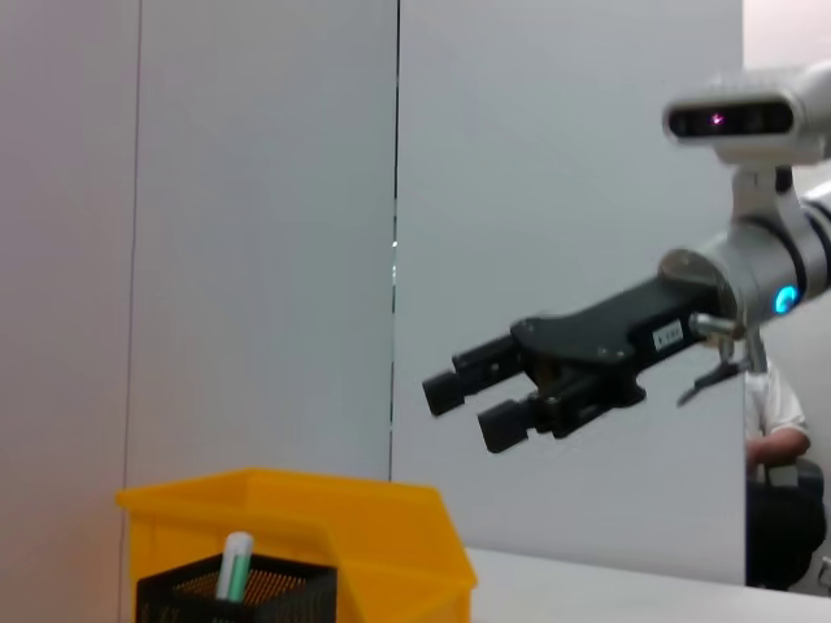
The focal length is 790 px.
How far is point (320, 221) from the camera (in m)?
0.88
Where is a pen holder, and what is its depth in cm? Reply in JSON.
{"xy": [186, 596], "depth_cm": 36.9}
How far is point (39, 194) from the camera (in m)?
0.58
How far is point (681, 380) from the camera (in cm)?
84.1
